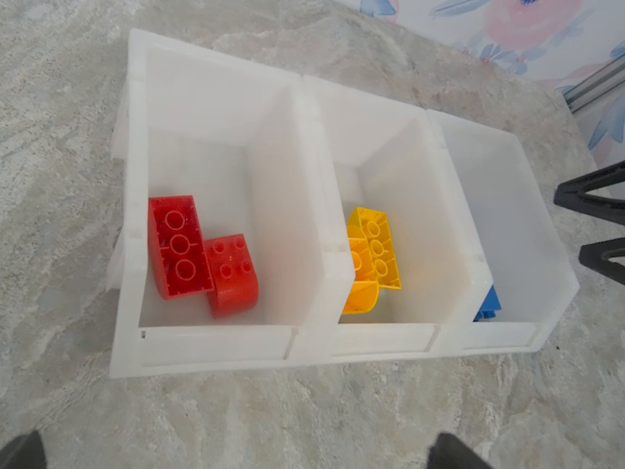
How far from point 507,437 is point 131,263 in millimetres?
351

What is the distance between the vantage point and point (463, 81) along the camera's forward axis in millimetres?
600

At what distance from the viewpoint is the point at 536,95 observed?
0.71m

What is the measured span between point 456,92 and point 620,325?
0.32 metres

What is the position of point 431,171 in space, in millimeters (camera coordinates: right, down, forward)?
(85, -45, 325)

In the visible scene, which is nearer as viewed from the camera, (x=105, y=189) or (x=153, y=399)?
(x=153, y=399)

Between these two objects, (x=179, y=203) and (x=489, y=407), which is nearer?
(x=179, y=203)

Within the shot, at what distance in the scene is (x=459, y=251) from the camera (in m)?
0.31

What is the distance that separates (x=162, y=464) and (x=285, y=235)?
147mm

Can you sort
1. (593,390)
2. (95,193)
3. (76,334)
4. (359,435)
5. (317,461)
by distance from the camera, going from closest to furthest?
(76,334) < (95,193) < (317,461) < (359,435) < (593,390)

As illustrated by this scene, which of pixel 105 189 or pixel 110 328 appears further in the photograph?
pixel 105 189

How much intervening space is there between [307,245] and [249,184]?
9.6 cm

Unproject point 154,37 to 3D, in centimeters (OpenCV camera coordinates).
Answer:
(-9.7, -11.2, 22.9)

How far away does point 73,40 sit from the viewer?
0.28 metres

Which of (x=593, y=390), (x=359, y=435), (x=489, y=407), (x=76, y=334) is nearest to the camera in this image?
(x=76, y=334)

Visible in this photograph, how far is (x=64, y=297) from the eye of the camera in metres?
0.22

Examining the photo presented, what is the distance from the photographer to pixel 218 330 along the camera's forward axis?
8.71 inches

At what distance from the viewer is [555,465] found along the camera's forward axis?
0.40 meters

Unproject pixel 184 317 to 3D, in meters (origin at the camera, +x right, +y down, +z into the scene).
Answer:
(-0.085, 0.051, 0.255)

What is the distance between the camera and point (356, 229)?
0.32m

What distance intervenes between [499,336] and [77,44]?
399 mm

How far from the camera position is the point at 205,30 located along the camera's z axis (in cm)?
36.4

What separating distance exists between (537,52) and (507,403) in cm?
53.8
